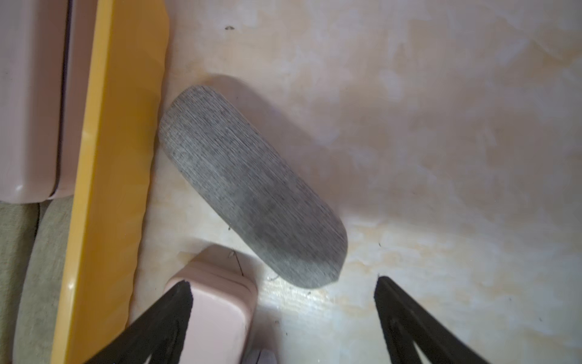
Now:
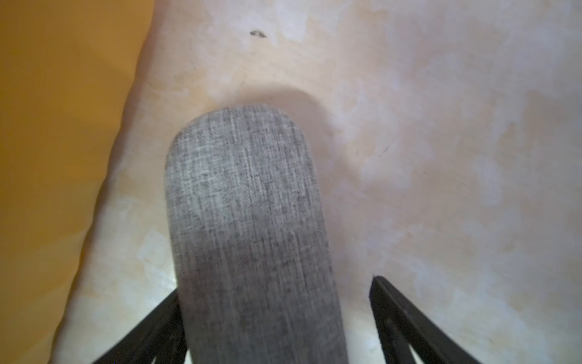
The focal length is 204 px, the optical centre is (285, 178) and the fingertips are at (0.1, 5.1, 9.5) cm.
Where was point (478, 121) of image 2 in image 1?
[377, 47]
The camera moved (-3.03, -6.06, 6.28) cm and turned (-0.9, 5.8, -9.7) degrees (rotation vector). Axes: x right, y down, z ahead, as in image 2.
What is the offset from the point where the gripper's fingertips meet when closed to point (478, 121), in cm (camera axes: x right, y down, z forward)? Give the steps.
Match in image 1: (377, 47)
Lens distortion: small
Without the rotation = (377, 47) rotated by (0.9, -5.8, 9.7) degrees = (374, 64)
Shift in x = 374 - 478 = -104 px
Pixels from centre = 374 - 285 = 89 px
Depth = (focal length × move right - pixels from centre × move ahead) / shift = (204 × (-3.03) - 89 × 6.28) / (-104) = (-618.12 - 558.92) / (-104) = -1177.04 / (-104) = 11.3 cm
Right of the camera ≈ 10.7 cm
Down from the camera ≈ -2.9 cm
Offset = (right, down, depth) - fingertips = (10.7, -2.9, 11.3) - (0.1, 5.1, 9.5) = (10.6, -8.0, 1.8) cm
Between the fingers? no
